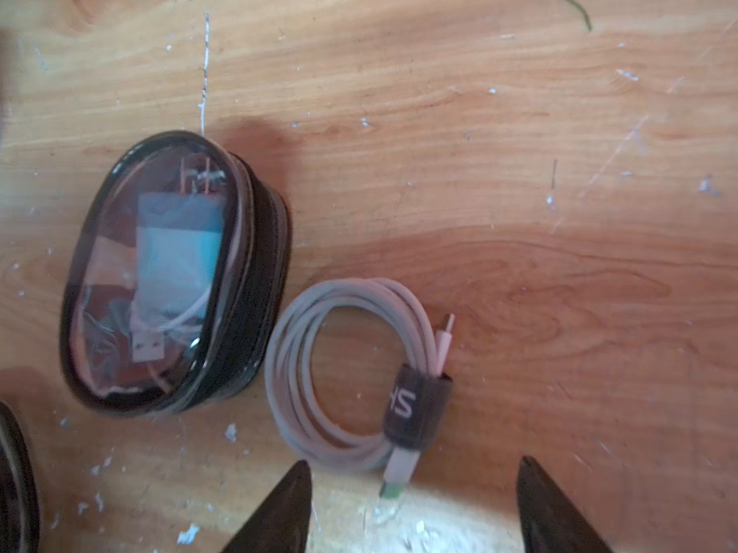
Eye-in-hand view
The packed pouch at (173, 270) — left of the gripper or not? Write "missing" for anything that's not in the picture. yes
